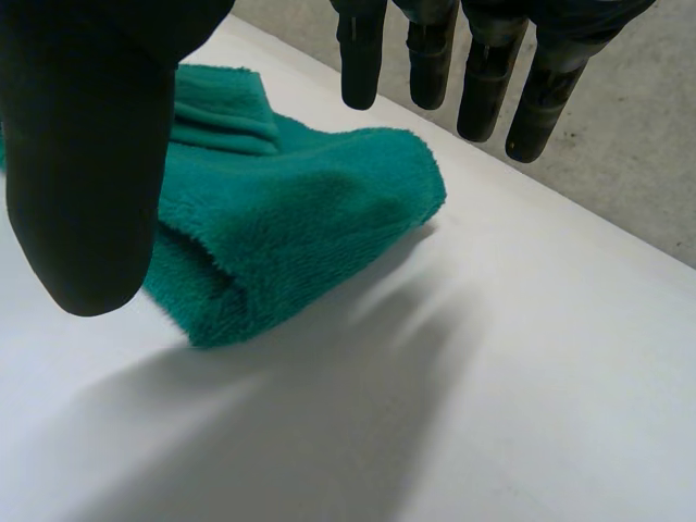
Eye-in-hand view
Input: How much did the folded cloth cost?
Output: Can't tell from the photo.
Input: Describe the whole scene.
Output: A folded green towel lies on a smooth white surface, with black robotic fingers reaching in from the top of the view. The fingers cast soft shadows across the white surface. A plain grey area is visible beyond its edge at the upper right.
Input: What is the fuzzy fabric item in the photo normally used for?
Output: It is normally used for wiping or drying things.
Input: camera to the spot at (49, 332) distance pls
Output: about 13.7 centimeters
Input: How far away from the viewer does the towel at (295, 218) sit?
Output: about 17.5 centimeters
